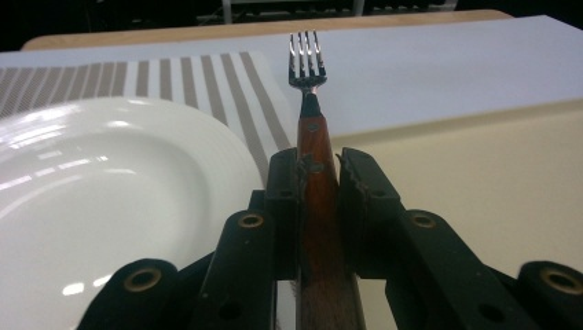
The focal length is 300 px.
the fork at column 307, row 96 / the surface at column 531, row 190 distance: 188 millimetres
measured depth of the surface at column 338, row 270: 81 millimetres
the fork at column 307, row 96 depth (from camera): 184 millimetres
